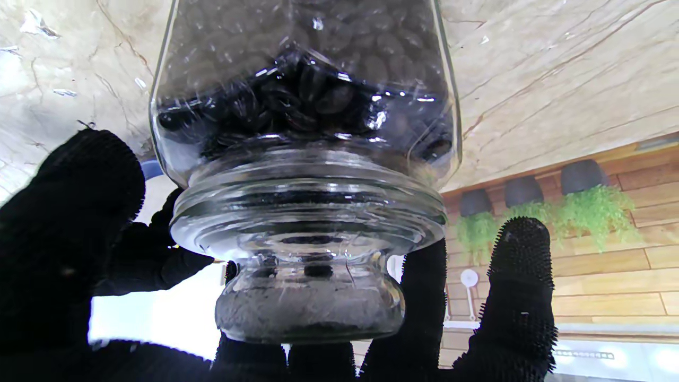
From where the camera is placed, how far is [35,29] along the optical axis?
0.612 feet

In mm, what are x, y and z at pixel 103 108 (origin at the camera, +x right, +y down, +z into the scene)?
(-205, -83, 259)

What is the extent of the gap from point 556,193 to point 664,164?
12.5 cm

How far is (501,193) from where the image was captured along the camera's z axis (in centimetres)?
52.6

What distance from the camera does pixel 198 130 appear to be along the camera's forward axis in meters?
0.075

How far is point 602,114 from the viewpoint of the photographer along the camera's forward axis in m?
0.276

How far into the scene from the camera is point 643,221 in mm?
380

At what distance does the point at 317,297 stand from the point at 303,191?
2.6 cm

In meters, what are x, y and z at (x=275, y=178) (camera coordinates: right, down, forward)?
(-0.013, -0.005, 0.069)

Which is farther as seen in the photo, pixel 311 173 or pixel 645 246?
pixel 645 246

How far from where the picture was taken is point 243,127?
0.074m

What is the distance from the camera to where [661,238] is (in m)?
0.363

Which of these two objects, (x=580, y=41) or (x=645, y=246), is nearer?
(x=580, y=41)

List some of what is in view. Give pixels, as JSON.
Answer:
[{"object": "glass lid", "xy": [308, 222]}]

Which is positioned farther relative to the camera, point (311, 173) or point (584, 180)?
point (584, 180)

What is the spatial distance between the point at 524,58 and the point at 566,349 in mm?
408

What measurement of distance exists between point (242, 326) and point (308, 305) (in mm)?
19

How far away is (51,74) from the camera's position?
221 millimetres
